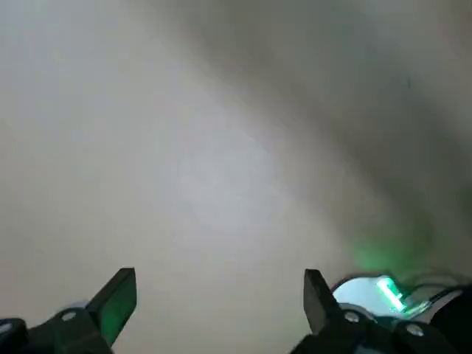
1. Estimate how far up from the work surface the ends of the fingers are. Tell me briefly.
The tips are 411mm up.
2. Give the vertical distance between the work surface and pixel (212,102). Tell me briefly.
It's 0mm up.
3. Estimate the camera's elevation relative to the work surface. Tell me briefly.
The camera is at 545mm.
